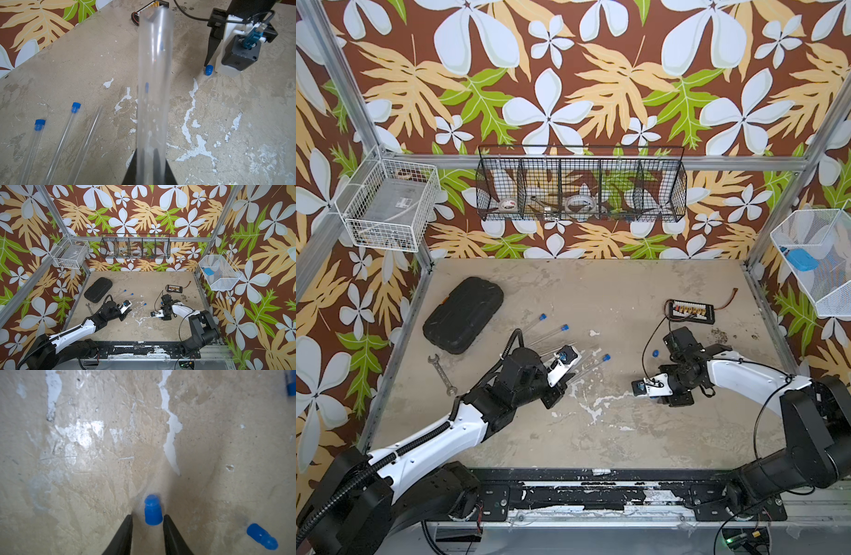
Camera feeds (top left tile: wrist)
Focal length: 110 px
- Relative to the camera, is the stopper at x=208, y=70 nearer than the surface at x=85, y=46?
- yes
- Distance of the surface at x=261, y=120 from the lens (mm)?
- approx. 215 mm
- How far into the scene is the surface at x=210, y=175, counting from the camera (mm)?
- approx. 185 mm
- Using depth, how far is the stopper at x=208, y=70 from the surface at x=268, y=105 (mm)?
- approx. 130 mm
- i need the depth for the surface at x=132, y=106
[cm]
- approx. 25.9 cm
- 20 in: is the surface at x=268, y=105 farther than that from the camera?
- no
